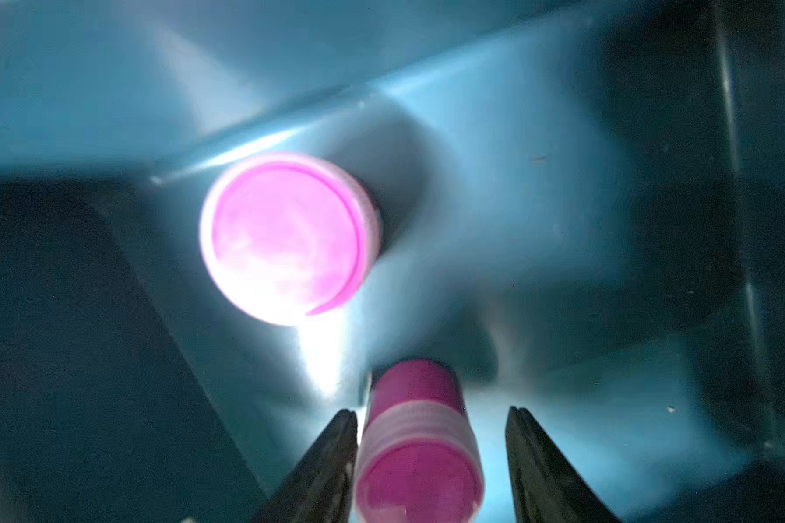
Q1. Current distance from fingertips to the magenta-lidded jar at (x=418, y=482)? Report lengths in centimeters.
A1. The magenta-lidded jar at (x=418, y=482) sits 1.7 centimeters from the gripper's fingertips.

